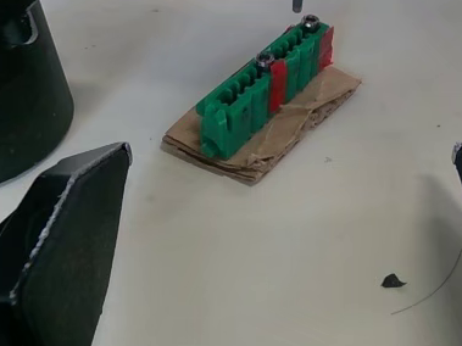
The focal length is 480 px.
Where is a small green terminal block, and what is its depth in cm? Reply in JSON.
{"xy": [235, 111], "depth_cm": 10.9}
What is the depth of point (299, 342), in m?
0.085
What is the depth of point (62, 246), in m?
0.068
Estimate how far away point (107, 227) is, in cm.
8.8
